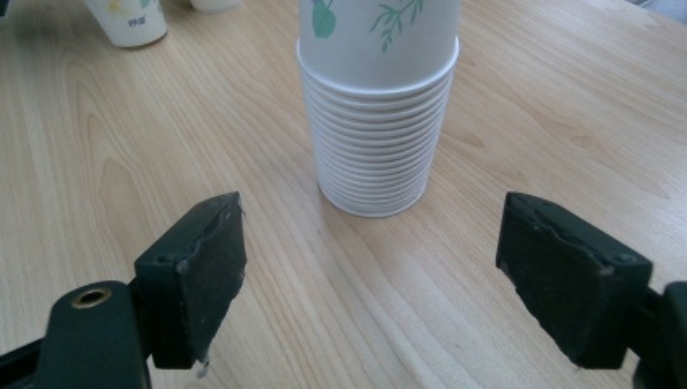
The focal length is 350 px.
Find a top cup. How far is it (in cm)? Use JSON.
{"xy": [378, 44], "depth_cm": 12.4}
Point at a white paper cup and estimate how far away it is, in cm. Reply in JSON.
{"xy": [130, 20], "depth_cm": 31.2}
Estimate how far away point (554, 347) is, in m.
0.170
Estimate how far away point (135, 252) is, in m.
0.210
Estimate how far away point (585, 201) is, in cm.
21.5
